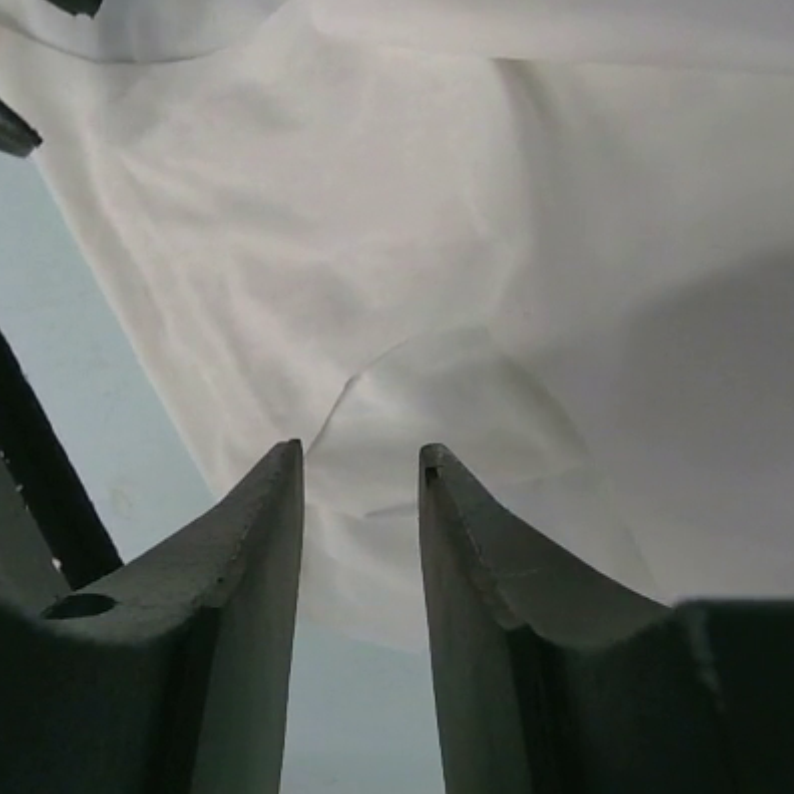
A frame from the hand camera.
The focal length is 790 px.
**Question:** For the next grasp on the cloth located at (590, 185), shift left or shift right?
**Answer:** right

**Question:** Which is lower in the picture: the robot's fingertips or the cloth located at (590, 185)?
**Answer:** the robot's fingertips

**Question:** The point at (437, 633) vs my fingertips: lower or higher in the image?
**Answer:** lower

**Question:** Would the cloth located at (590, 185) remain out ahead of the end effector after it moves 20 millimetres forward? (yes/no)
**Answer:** yes

